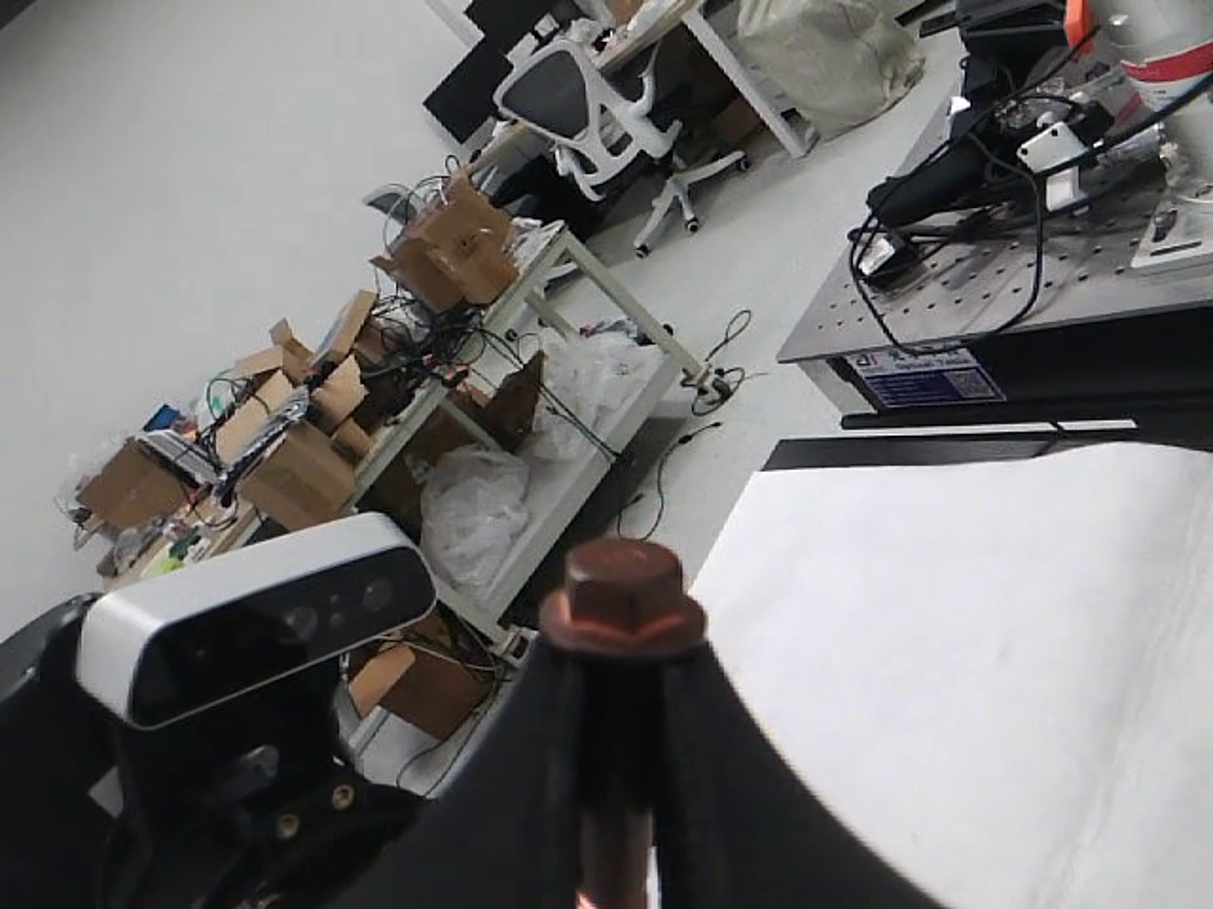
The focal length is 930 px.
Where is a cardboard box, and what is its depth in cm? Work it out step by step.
Position in the image: (300, 483)
Edges: (272, 518), (333, 450)
Span in pixels = sqrt((333 - 272)**2 + (518 - 450)**2) = 91 px
Physical span ~ 18.5 cm
Distance from the camera = focal length * physical span / span in pixels = 930 * 18.5 / 91 = 189.1 cm
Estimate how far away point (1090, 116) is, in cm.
59.2
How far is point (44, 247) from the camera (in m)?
3.412
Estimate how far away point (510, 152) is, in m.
3.834
